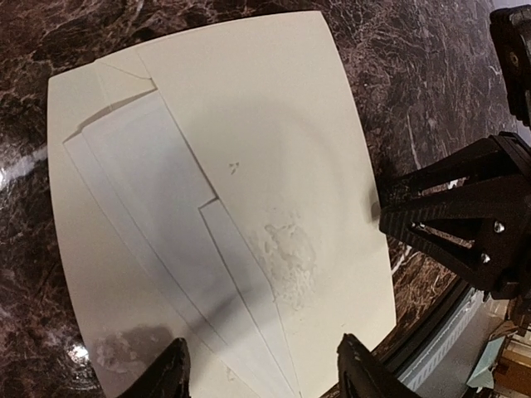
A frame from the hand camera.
**Question:** How far left/right must the TCP travel to sit in line with the envelope at pixel (253, 90)? Answer in cm. Digits only. Count left as positive.
**Answer:** 0.5

**Question:** The envelope at pixel (253, 90): does the gripper go up or down in its camera picture to point straight at it?
**Answer:** up

**Question:** How far away along the pointing direction is the envelope at pixel (253, 90) from the gripper fingertips? Answer in cm. Digits only.
**Answer:** 5.8

